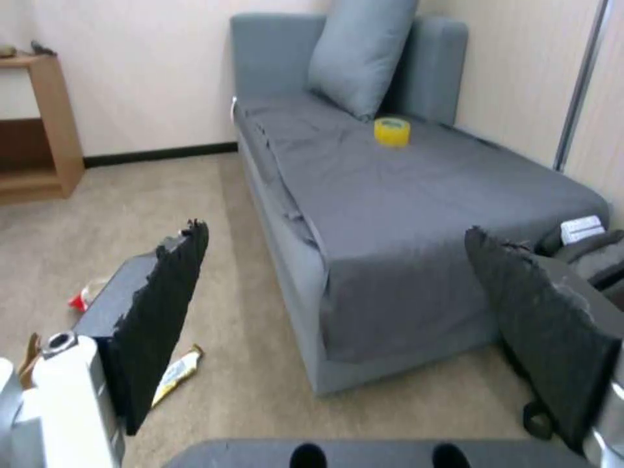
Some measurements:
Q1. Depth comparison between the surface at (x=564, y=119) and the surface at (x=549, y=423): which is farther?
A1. The surface at (x=564, y=119)

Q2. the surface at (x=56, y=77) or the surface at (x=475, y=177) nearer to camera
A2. The surface at (x=475, y=177)

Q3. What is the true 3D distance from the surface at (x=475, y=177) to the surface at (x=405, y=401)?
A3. 46.9 cm

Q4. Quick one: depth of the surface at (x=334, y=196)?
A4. 72.6 cm

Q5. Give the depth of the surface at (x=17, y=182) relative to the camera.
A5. 138.2 cm

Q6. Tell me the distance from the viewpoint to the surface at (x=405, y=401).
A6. 73.9 cm

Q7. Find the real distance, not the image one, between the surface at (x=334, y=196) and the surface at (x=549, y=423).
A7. 58.9 cm

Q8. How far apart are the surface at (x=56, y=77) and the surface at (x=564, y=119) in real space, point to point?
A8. 201.5 cm

